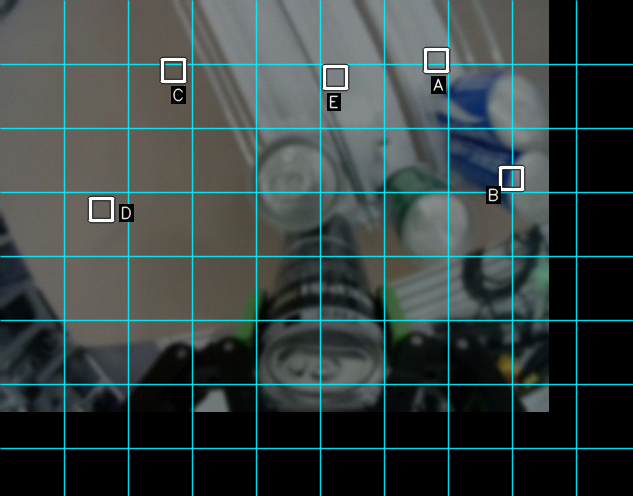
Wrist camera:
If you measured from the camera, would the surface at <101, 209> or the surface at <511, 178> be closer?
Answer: surface at <511, 178>
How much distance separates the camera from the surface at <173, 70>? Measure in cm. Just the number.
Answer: 30.0
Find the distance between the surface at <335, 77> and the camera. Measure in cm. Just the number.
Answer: 27.3
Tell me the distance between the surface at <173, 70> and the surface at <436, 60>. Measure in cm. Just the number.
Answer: 27.2
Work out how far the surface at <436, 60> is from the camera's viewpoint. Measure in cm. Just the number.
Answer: 25.1
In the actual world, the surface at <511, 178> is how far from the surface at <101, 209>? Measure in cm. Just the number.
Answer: 43.9
